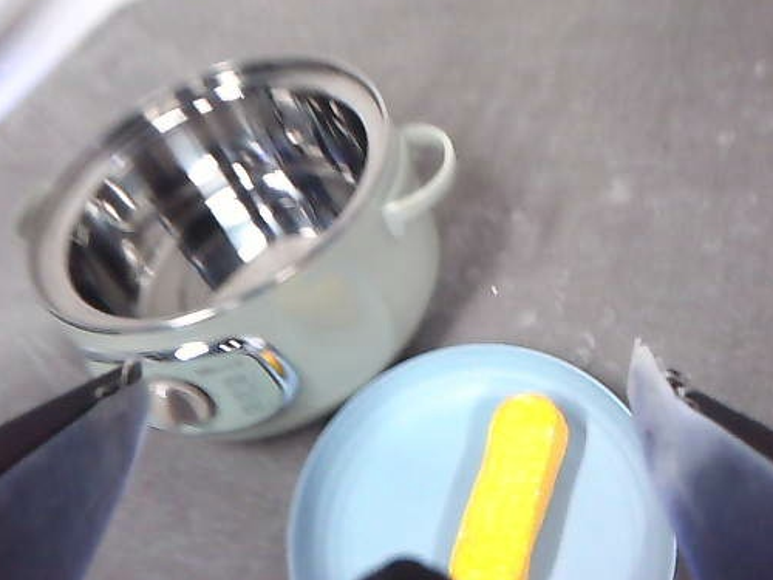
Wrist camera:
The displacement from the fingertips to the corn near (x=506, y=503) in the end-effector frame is 0.06 m to the right, 0.17 m down and 0.16 m forward.
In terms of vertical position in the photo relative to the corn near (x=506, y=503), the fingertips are further up.
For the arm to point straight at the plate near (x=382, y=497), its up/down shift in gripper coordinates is 0.20 m down.
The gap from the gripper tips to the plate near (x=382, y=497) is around 0.29 m.
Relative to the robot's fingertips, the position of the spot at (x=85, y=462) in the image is lower.
